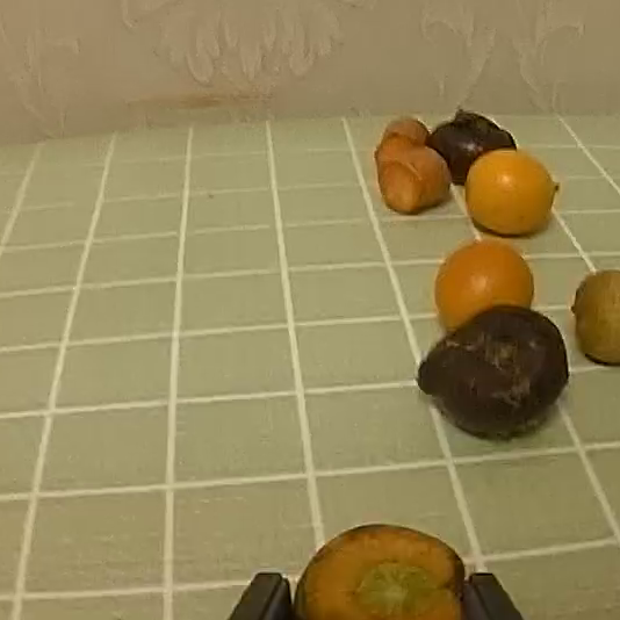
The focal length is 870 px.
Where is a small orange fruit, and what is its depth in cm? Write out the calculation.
Location: (487, 274)
Endpoints: (435, 293), (527, 265)
Size in pixels = √((527 - 435)² + (293 - 265)²) = 96 px
True size ≈ 3.0 cm
Depth = focal length · true size / size in pixels = 870 · 3.0 / 96 = 27.2 cm
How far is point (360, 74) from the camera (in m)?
0.433
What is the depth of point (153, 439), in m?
0.239
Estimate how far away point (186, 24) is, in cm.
40.1
